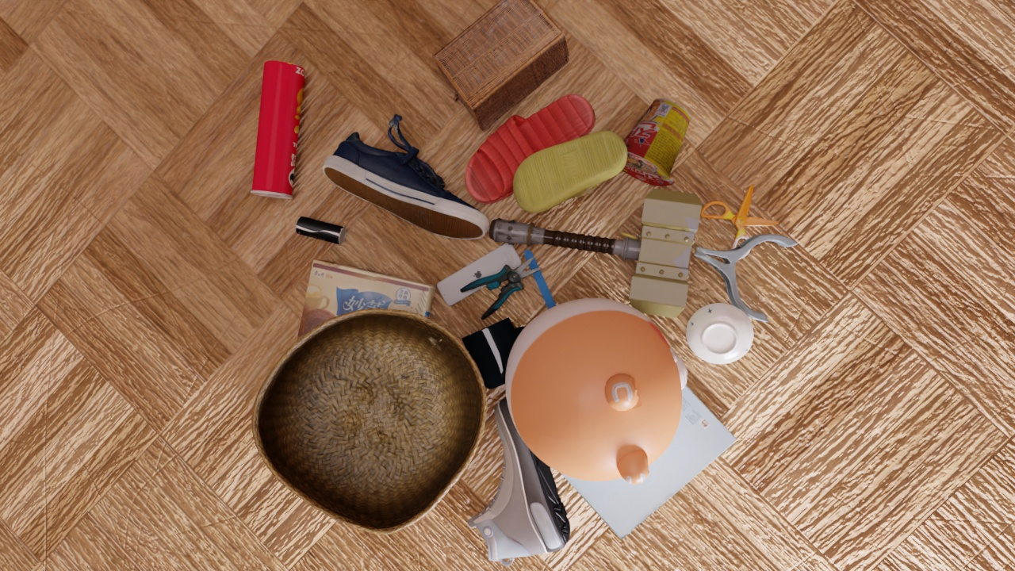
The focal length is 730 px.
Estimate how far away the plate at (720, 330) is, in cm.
115.5
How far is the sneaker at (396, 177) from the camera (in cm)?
120.0
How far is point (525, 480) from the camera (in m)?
1.143
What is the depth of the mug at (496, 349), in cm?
119.0
